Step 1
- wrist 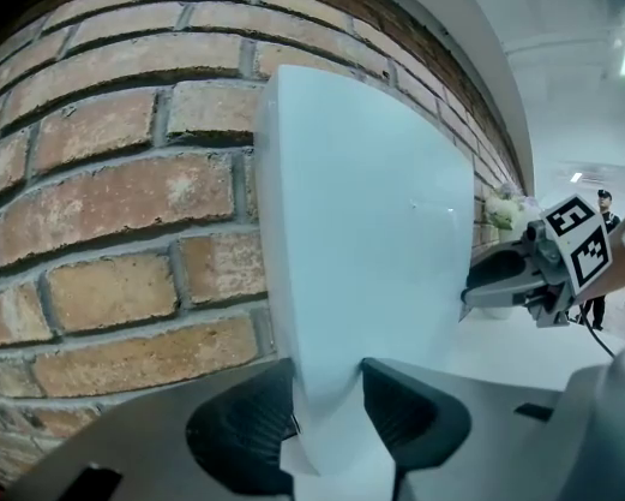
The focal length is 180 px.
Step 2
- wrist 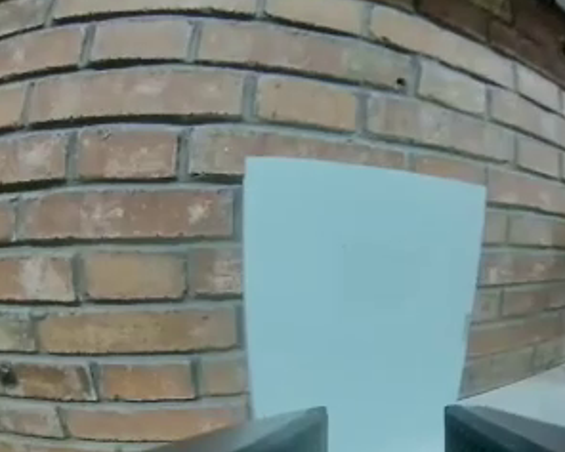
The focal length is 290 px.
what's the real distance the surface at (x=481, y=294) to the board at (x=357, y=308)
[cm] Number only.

23

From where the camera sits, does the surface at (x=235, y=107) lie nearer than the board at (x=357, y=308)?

no

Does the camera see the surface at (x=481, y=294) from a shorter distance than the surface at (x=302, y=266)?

no

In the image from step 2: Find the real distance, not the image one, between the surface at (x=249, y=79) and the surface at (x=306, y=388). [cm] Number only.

32

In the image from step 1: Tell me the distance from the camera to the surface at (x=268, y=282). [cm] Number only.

14

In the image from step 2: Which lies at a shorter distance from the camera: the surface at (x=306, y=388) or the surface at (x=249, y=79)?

surface at (x=306, y=388)

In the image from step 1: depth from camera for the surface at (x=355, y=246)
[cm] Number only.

9

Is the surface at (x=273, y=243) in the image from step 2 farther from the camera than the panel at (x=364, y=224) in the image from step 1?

yes

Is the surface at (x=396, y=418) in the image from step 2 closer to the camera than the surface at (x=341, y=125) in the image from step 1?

no

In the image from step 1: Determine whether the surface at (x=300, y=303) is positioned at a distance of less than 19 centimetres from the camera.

yes

